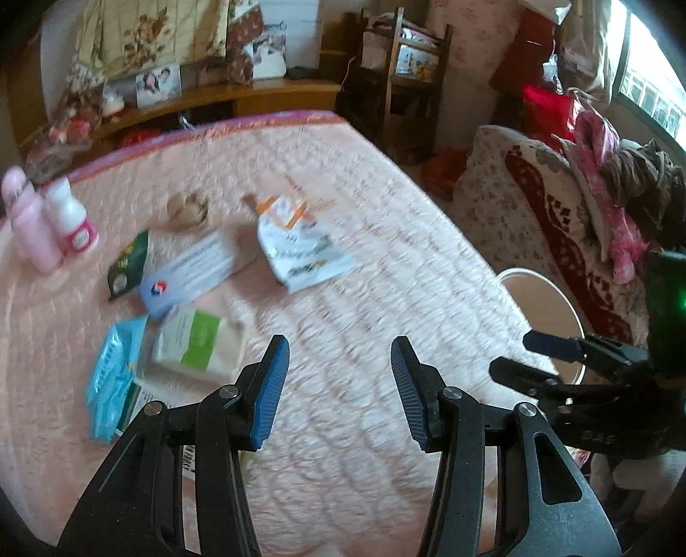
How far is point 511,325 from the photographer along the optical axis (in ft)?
0.803

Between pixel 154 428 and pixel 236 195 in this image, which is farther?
pixel 236 195

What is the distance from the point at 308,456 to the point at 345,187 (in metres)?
0.331

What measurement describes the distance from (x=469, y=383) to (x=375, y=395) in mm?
88

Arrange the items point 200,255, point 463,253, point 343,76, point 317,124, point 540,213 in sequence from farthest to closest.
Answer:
point 343,76, point 540,213, point 317,124, point 463,253, point 200,255

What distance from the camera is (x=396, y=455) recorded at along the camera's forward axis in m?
0.161

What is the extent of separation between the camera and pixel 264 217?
0.235 m

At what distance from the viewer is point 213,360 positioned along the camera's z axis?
0.172 metres

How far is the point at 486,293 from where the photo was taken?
0.883ft

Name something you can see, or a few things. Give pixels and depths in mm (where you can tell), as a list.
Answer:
- light blue wrapper (114, 373)
- bed (386, 279): 264 mm
- white packet (300, 253): 249 mm
- dark green sachet (129, 266): 196 mm

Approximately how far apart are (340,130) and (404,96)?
970 millimetres

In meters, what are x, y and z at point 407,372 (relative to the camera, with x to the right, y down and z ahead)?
(0.026, 0.034, 0.093)

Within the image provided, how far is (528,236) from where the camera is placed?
2.134 feet

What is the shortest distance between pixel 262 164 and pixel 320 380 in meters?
0.343

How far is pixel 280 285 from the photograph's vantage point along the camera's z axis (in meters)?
0.244

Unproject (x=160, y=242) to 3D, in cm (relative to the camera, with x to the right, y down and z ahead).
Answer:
(-21.1, -4.5, 25.9)

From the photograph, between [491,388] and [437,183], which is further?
[437,183]

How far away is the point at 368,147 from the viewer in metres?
0.469
